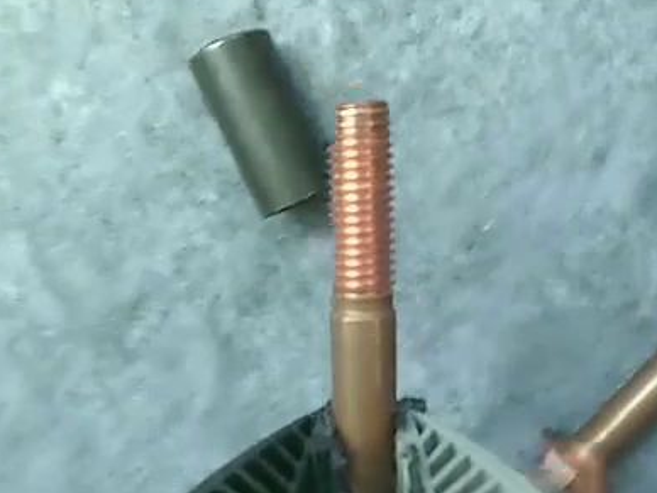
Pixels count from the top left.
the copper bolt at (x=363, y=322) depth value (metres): 0.108
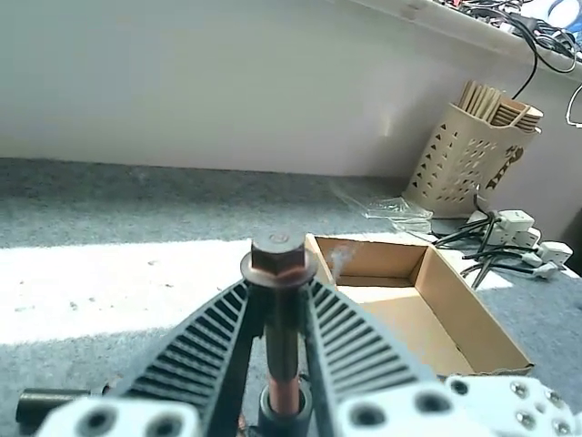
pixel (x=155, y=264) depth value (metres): 0.358
